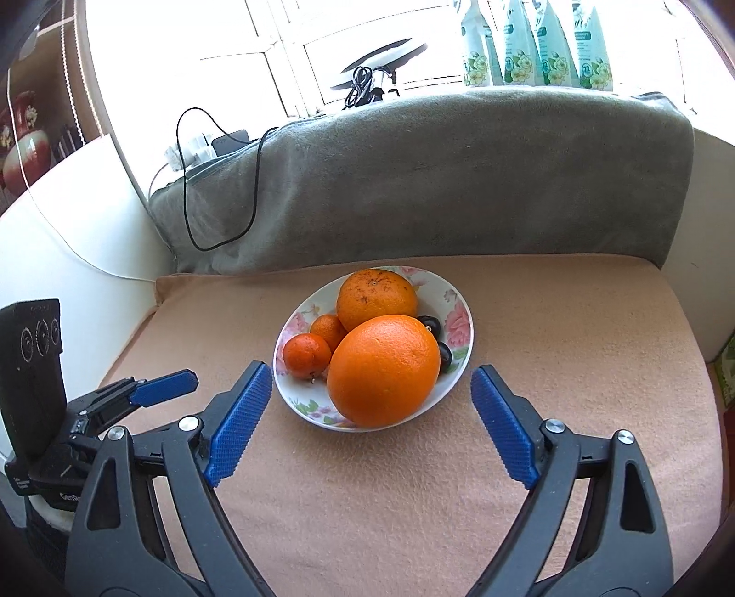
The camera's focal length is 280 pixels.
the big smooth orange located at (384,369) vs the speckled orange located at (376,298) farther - The speckled orange.
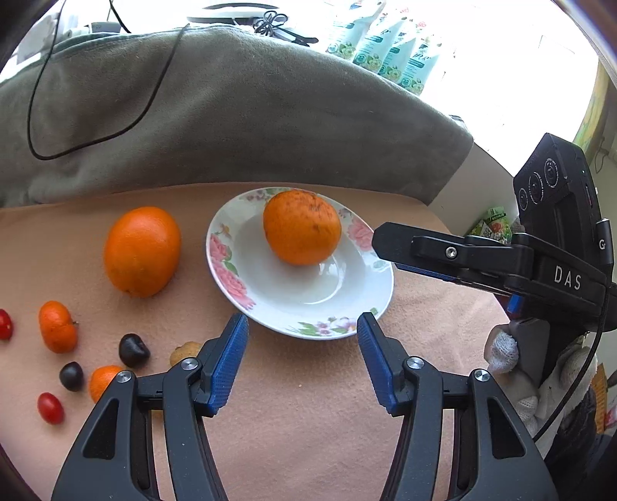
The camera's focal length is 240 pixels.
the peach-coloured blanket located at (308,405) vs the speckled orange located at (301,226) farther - The speckled orange.
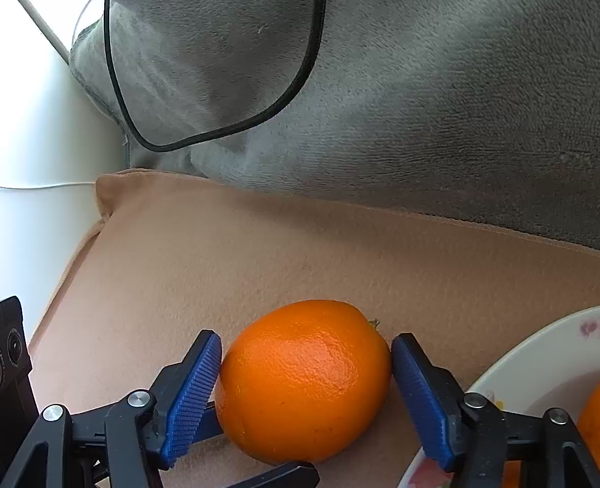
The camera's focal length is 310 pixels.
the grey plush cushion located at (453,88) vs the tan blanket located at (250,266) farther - The tan blanket.
